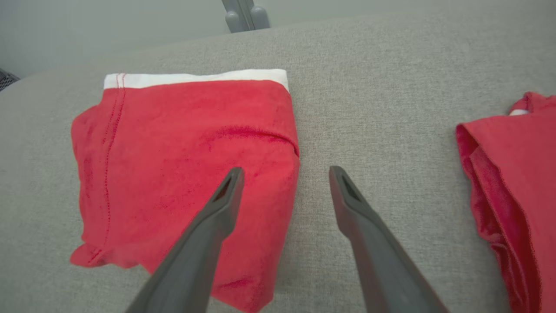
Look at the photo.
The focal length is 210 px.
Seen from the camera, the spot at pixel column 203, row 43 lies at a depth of 0.30 m.
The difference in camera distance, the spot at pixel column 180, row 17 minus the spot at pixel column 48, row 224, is 0.37 m.
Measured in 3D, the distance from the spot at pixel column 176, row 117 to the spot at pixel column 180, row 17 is 0.57 m.
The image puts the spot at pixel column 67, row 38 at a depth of 0.64 m.
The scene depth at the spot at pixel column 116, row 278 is 0.17 m.
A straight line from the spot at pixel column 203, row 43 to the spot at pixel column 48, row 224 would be 0.28 m long.
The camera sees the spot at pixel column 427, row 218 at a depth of 0.14 m.
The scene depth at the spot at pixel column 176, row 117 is 0.16 m.
